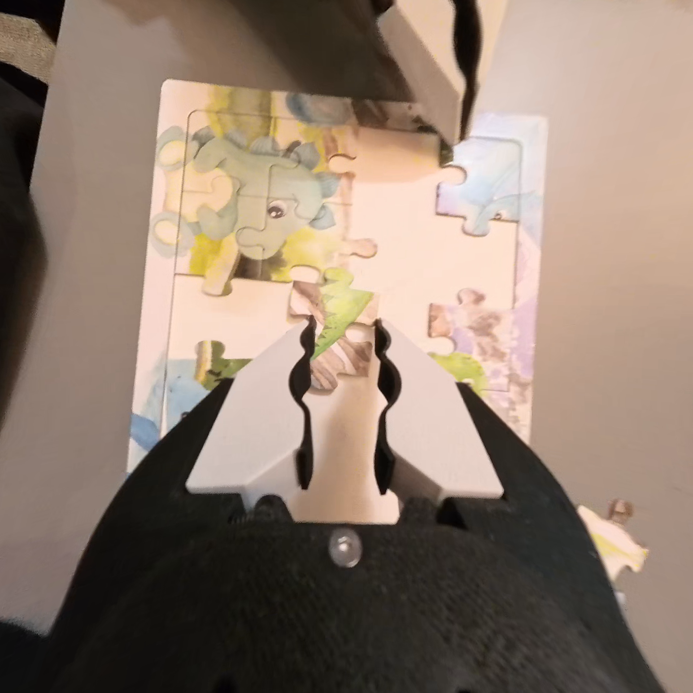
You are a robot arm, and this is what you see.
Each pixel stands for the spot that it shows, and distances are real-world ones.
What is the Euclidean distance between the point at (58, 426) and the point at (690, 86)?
~402 mm
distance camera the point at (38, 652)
Close to 153 mm.
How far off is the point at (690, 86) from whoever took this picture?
Roughly 168 mm.
